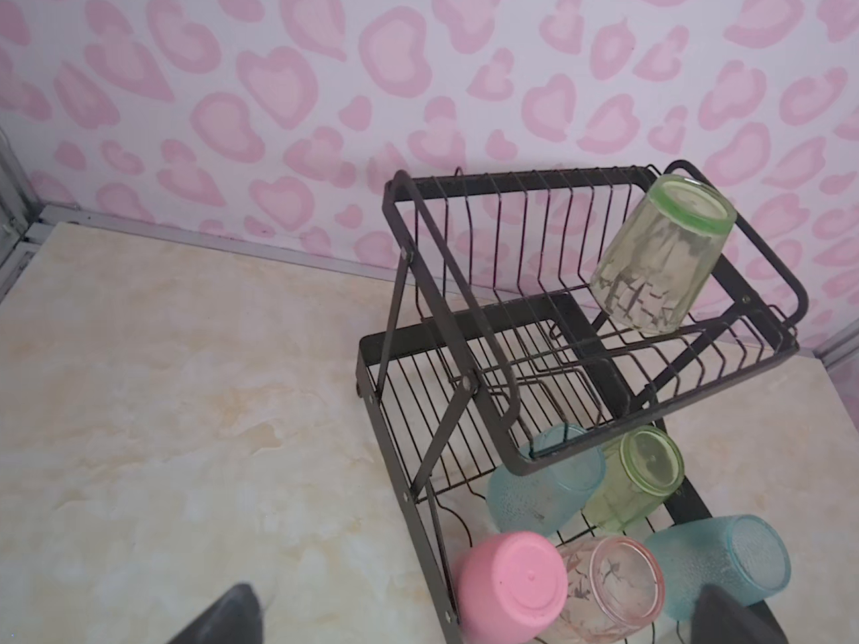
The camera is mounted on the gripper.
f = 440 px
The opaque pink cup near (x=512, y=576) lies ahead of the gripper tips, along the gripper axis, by 0.148 metres.
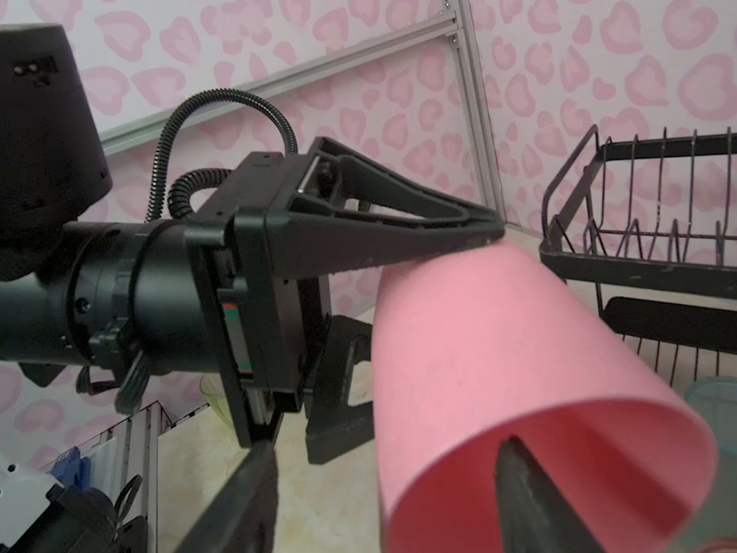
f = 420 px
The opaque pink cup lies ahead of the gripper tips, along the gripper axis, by 0.013 metres.
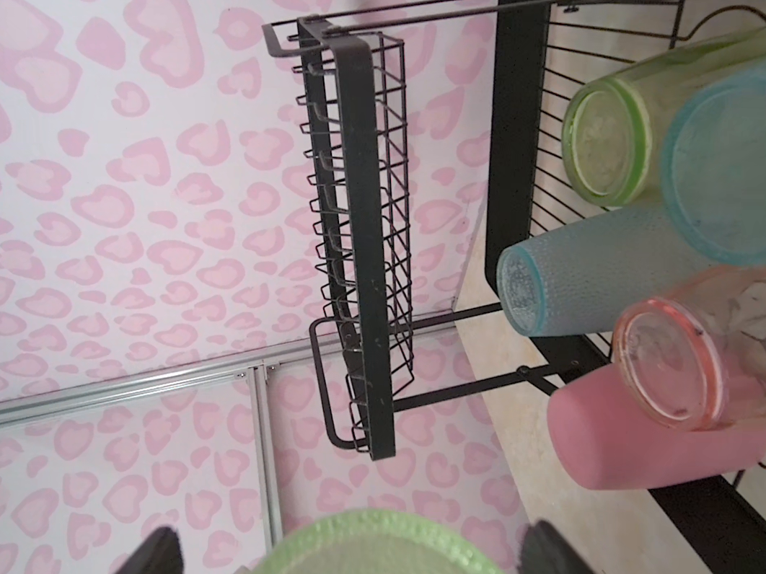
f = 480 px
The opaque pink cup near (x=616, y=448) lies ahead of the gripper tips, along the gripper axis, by 0.150 metres.
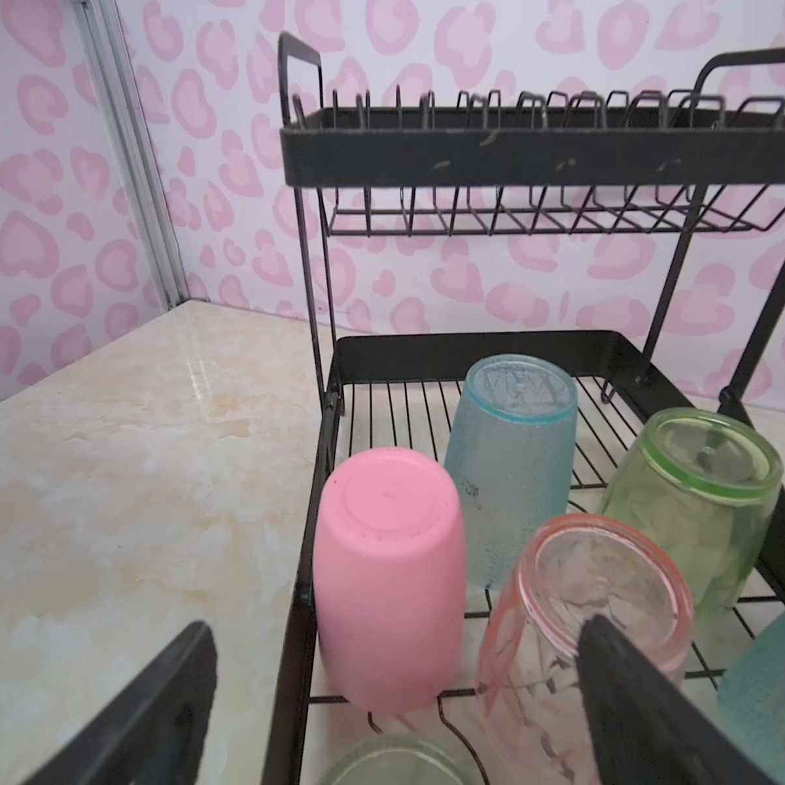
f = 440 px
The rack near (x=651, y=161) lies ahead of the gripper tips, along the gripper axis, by 0.120 metres.
